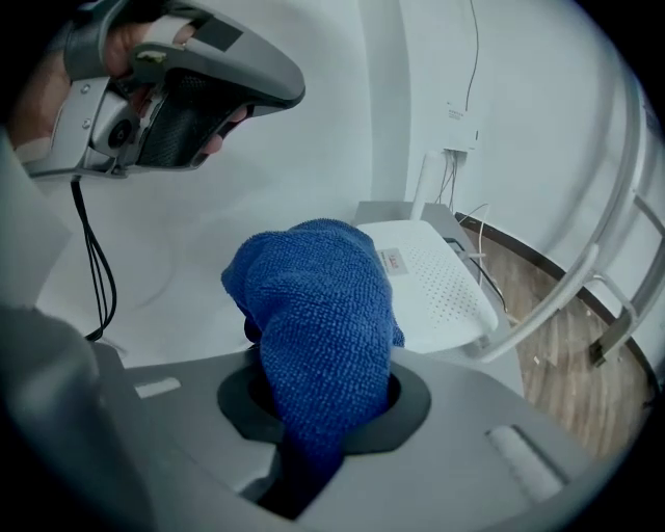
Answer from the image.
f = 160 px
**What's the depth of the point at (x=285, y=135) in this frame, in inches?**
It's 9.6 inches away.

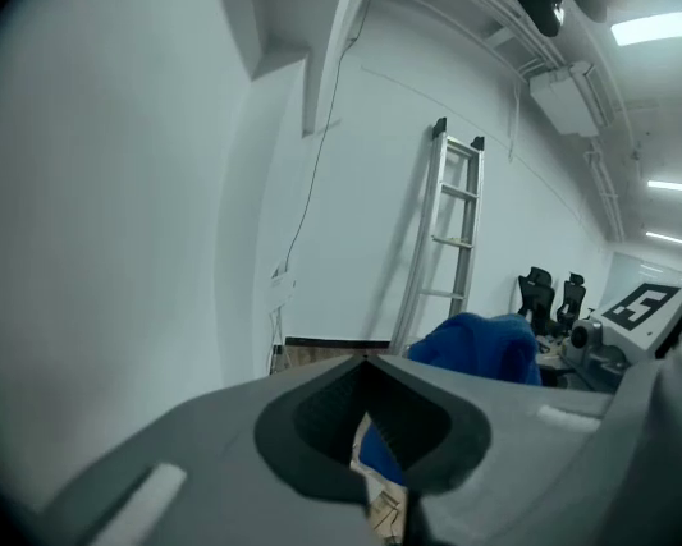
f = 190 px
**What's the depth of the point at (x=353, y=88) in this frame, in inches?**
It's 37.2 inches away.

